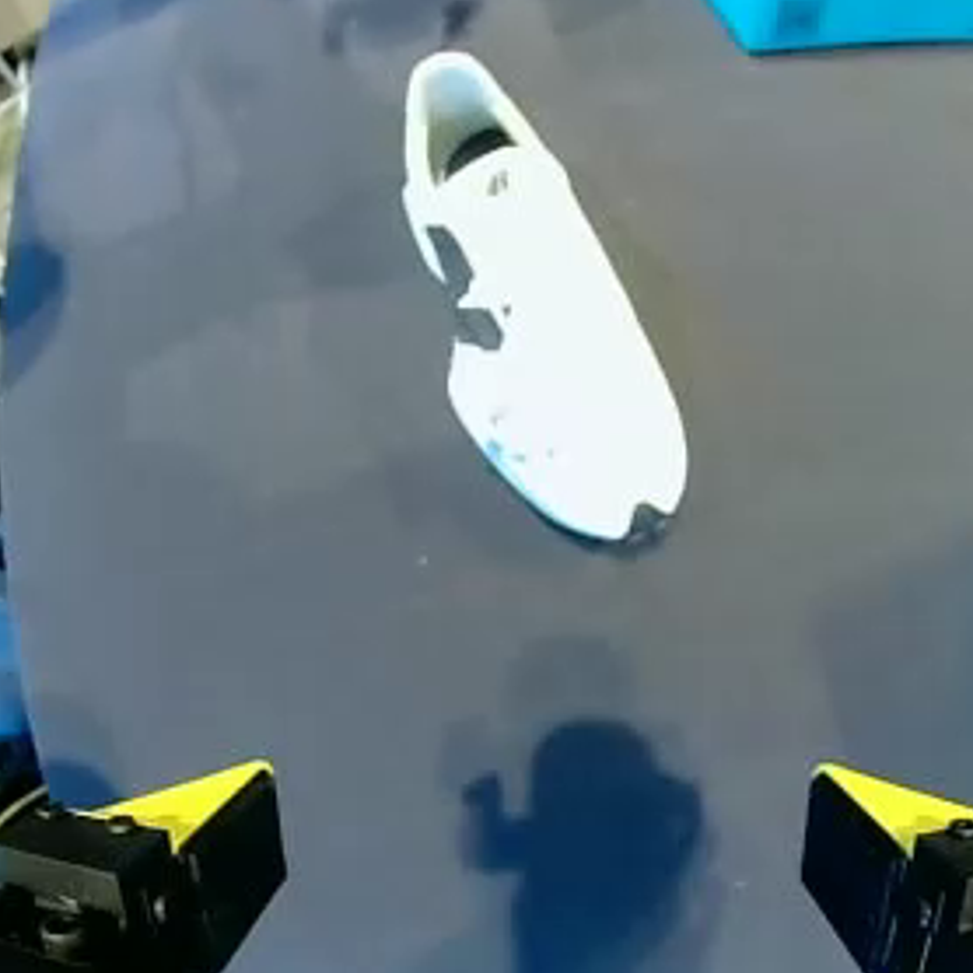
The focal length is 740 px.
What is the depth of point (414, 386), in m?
0.439
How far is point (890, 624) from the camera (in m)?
0.397
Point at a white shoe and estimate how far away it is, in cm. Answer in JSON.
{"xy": [561, 400], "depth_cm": 36.0}
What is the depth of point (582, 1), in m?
0.512
